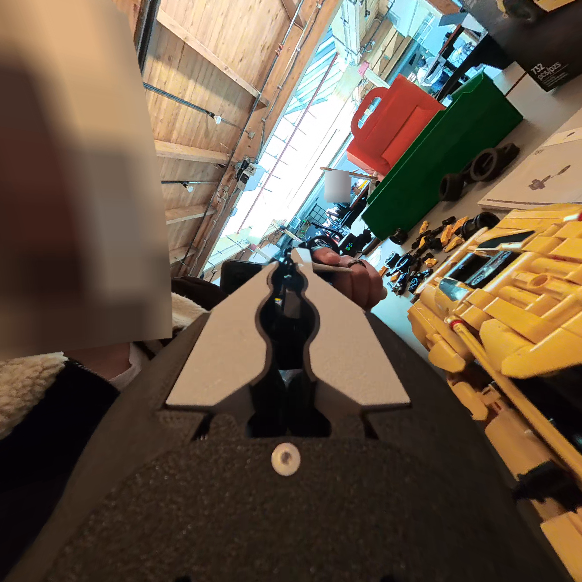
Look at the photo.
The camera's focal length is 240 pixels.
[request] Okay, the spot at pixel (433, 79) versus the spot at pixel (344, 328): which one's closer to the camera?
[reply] spot at pixel (344, 328)
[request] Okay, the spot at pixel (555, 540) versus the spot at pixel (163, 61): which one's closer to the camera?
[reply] spot at pixel (555, 540)
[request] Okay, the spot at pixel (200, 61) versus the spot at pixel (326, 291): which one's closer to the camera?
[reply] spot at pixel (326, 291)
